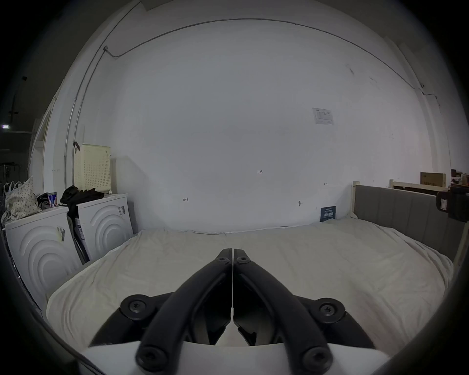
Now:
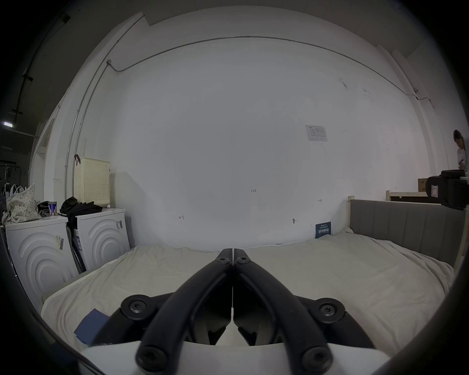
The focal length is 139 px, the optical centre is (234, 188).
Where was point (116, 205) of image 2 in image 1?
[118, 191]
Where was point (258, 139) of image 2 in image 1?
[265, 119]
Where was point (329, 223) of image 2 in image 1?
[334, 207]
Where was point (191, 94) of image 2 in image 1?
[194, 74]
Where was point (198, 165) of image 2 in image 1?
[202, 146]
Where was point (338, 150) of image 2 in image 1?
[344, 134]
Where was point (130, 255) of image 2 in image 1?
[134, 241]
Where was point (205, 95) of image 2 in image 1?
[208, 75]
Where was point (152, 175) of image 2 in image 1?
[154, 158]
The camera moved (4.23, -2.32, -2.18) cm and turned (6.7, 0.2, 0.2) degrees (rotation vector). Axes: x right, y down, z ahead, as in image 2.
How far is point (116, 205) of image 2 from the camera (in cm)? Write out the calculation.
Same point in image 1: (118, 191)
Lens distortion: too large to triangulate
Depth by eye ≈ 120.7 cm
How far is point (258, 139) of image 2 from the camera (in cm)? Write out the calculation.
Same point in image 1: (265, 119)
Lens distortion: too large to triangulate
Depth by eye ≈ 115.3 cm
